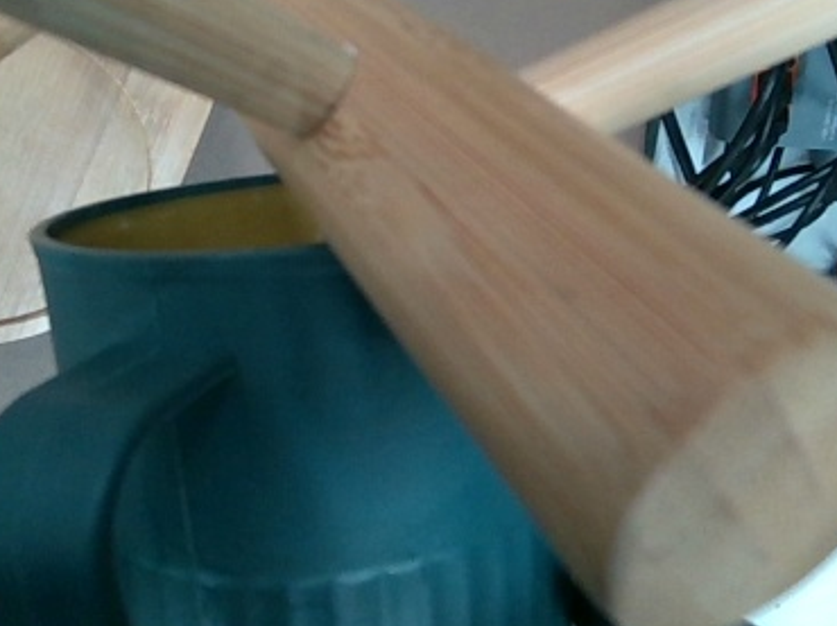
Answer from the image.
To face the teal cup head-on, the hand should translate zero centimetres left and three centimetres up.
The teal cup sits nine centimetres from the camera.
